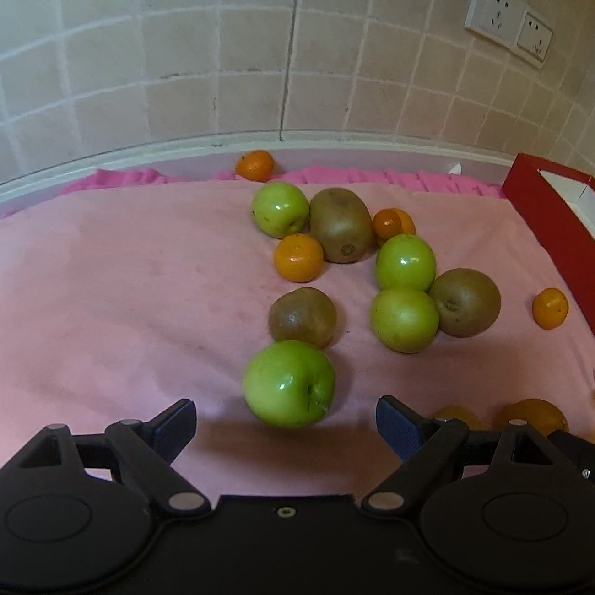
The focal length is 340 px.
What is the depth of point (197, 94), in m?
0.283
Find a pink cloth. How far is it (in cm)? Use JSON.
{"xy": [78, 296], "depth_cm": 20.7}
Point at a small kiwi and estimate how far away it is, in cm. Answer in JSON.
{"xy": [302, 316], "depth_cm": 19.4}
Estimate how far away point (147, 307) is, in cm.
21.8
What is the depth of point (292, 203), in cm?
26.0
